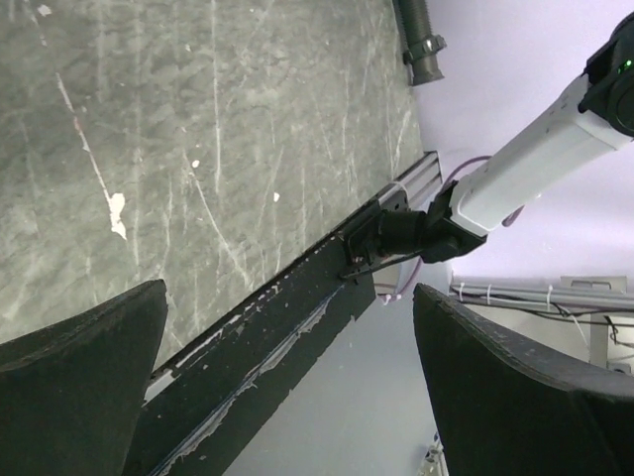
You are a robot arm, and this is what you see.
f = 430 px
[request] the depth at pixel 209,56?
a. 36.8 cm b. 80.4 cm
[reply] a.
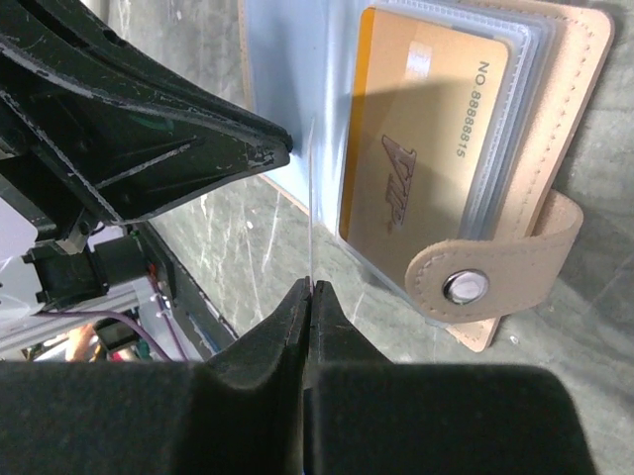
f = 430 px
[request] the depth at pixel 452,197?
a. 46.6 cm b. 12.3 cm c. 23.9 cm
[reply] b.
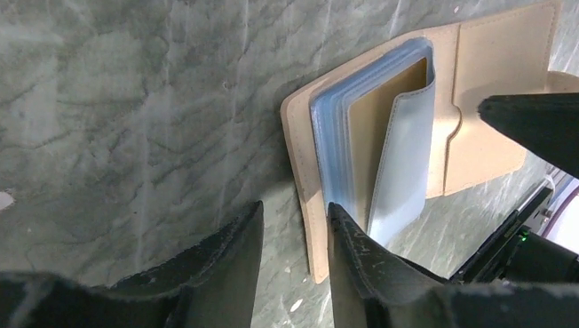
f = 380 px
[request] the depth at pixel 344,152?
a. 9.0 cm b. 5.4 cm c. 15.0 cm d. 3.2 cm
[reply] c.
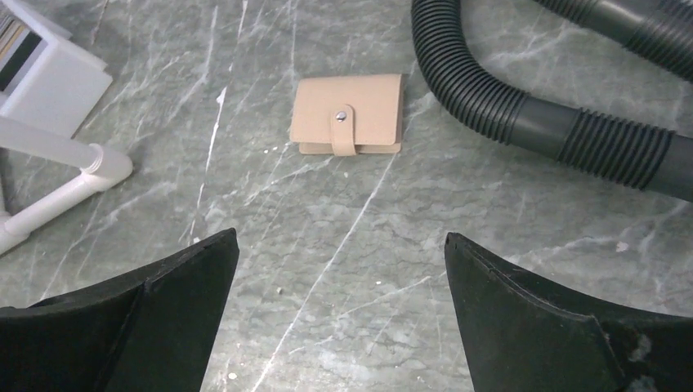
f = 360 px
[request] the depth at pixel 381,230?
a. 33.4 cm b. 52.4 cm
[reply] a.
